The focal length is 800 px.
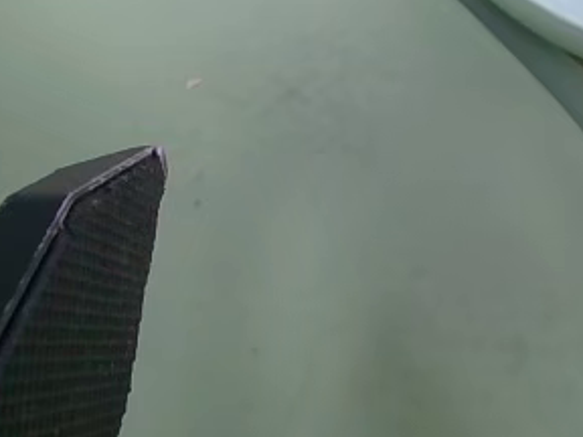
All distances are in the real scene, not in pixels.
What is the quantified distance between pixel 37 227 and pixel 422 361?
0.12 meters

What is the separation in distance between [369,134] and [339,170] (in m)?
0.02

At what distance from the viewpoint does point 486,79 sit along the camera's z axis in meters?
0.23

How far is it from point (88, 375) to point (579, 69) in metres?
0.20

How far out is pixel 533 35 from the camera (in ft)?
0.80

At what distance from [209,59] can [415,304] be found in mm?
98

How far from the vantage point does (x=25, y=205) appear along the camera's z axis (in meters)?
0.08

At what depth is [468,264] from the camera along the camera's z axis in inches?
7.78

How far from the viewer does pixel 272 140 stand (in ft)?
0.72

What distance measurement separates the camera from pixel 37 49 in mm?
238

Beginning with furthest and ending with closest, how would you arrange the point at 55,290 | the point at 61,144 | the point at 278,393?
the point at 61,144 > the point at 278,393 > the point at 55,290

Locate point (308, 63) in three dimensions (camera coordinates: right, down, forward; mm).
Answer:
(5, -47, 237)

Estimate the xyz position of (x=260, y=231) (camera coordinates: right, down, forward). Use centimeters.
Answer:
(-0.7, 0.3, 20.3)

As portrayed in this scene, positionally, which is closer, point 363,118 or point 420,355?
point 420,355

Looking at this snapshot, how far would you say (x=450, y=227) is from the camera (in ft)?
0.67

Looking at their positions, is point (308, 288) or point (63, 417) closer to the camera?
point (63, 417)

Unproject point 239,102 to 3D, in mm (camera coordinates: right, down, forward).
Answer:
(-14, -33, 228)

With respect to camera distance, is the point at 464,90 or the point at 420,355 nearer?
the point at 420,355

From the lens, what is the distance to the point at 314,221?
0.20m

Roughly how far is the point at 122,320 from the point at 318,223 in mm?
119

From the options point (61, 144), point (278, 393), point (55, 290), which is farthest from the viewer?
point (61, 144)

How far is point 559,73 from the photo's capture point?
0.23 m

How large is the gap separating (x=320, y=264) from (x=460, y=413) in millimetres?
48
